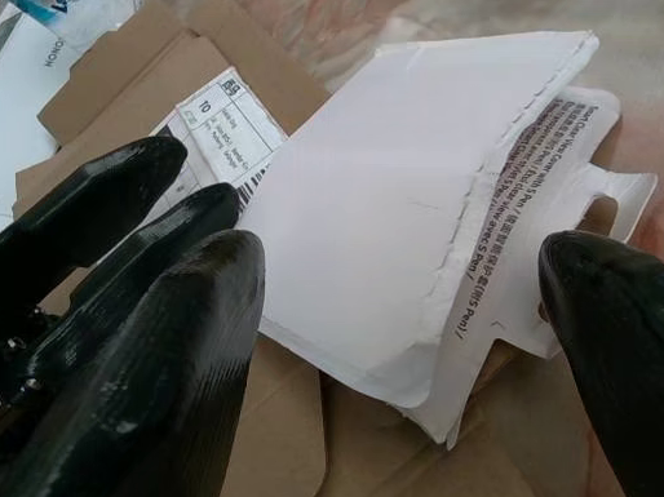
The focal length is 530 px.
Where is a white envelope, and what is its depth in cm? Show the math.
Position in the image: (392, 216)
Opposite edges: (335, 378), (555, 32)
Size in the image = sqrt((555 - 335)**2 + (378 - 32)**2) = 410 px
True size ~ 9.8 cm
Distance from the camera = focal length * true size / size in the image = 530 * 9.8 / 410 = 12.7 cm
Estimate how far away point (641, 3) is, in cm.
15.5
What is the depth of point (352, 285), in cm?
12.0
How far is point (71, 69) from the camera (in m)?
0.307
